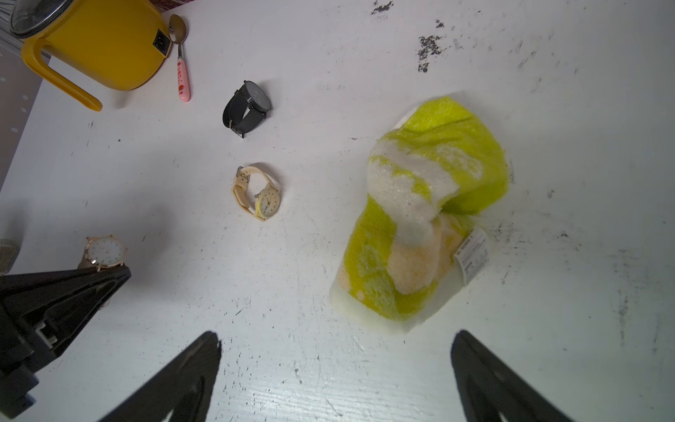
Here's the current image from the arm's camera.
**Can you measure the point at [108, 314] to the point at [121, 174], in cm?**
19.9

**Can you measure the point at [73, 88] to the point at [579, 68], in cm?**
64.3

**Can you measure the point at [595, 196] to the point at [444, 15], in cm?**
23.7

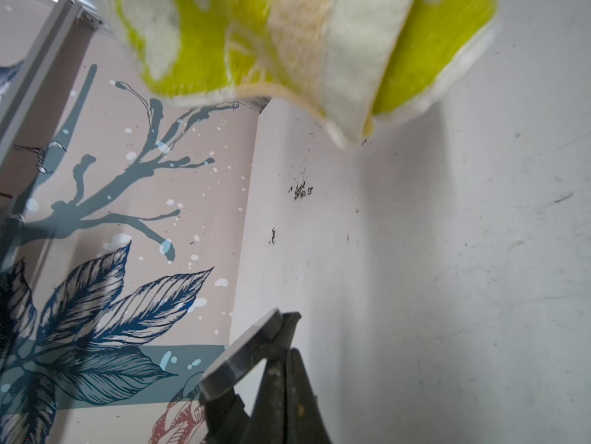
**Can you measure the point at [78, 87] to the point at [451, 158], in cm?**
63.2

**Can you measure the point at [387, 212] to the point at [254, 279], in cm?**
28.1

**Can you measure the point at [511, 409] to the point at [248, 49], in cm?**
22.5

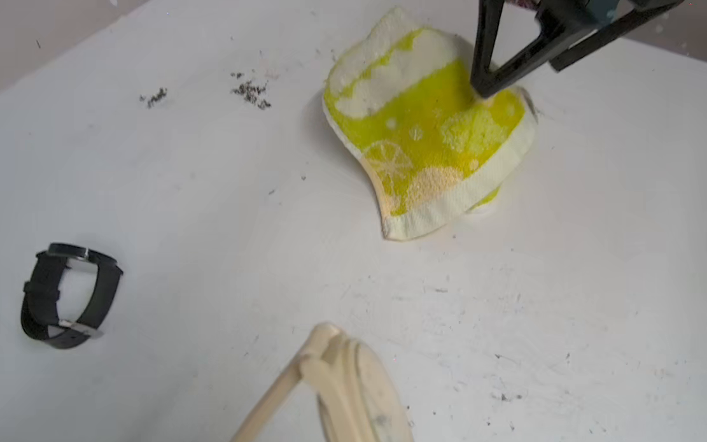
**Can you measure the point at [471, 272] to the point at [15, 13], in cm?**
52.7

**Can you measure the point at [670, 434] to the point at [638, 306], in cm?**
8.3

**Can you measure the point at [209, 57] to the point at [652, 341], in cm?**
48.2

